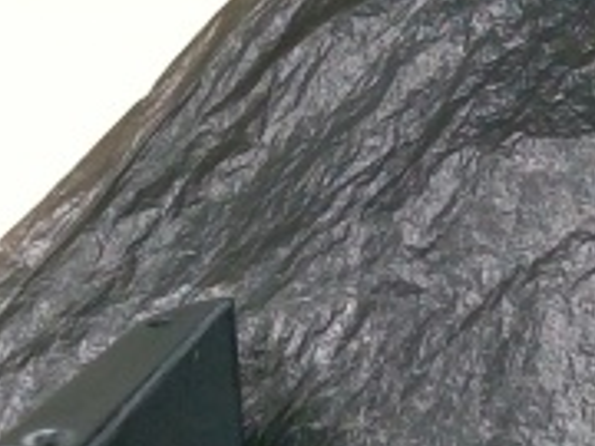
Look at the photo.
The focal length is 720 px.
**Could you estimate how far the spot at pixel (90, 44) is from the camera? Use centimeters. Format: JSON**
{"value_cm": 15.6}

**How far off is the spot at pixel (550, 54) from whoever took this picture? Use centimeters. Format: JSON**
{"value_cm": 14.3}

**Need depth of the spot at pixel (147, 123) from the camera. Use centimeters. Format: JSON**
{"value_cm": 14.3}

**Work out how far the spot at pixel (322, 127) is from the camera's viewpoint. Use centimeters. Format: JSON**
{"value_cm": 14.1}

**I need to know which is nearer the camera, the spot at pixel (11, 64) or the spot at pixel (104, 325). Format: JSON**
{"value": "spot at pixel (104, 325)"}

**How far off is the spot at pixel (533, 28) from the spot at pixel (11, 64)? Use centimeters. Format: JSON**
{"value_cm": 10.4}

**What depth would a depth sensor at the camera report for the spot at pixel (533, 28)? Use centimeters. Format: JSON**
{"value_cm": 14.6}

